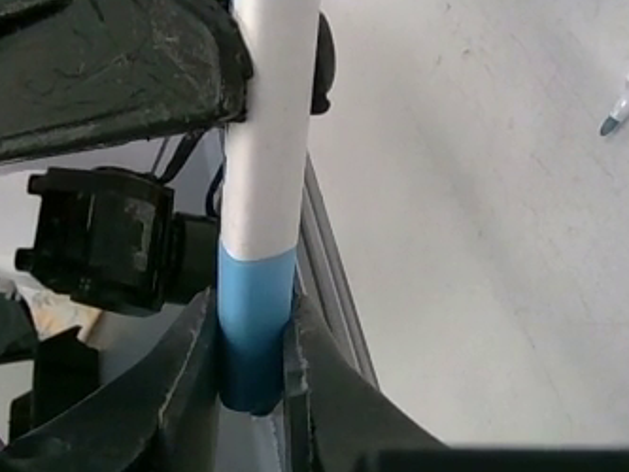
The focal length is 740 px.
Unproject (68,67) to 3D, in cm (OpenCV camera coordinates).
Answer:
(-4.0, -2.7, 11.8)

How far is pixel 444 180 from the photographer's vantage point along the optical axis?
347 millimetres

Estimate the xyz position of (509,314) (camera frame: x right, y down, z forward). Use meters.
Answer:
(0.076, 0.031, 0.293)

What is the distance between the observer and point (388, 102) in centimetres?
40.7

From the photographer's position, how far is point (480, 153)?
1.071 feet

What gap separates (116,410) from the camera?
87 mm

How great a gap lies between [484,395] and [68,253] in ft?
0.824

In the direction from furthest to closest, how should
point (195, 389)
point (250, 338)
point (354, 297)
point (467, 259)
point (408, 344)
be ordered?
point (354, 297) → point (408, 344) → point (467, 259) → point (250, 338) → point (195, 389)

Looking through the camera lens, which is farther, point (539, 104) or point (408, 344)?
point (408, 344)

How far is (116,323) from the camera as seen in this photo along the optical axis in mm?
863

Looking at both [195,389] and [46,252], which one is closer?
[195,389]

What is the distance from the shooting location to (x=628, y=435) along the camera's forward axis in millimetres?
237

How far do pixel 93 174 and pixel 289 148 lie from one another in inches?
14.11

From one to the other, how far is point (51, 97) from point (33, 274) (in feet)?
1.064

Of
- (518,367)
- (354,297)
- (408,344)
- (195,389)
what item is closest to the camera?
(195,389)

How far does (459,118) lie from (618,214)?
0.356 ft

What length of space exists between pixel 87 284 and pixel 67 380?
18.65 inches

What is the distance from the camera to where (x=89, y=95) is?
116 mm

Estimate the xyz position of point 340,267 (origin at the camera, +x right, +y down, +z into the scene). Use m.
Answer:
(0.015, 0.017, 0.419)

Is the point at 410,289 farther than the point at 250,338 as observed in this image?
Yes

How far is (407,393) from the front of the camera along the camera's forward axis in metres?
0.344

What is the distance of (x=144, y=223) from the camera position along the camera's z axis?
1.442ft

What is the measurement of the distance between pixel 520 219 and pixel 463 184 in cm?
4.3
